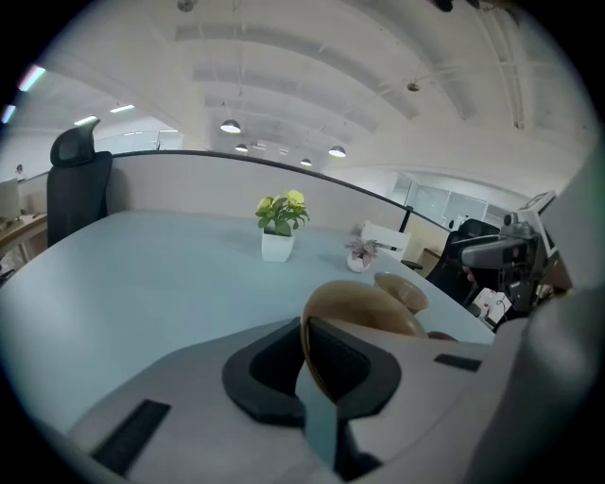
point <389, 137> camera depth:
10.1 feet
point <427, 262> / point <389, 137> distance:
12.8 feet
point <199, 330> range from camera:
0.4 feet
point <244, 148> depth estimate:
15.1 feet
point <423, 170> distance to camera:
8.2 feet
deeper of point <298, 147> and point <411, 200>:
point <298, 147>
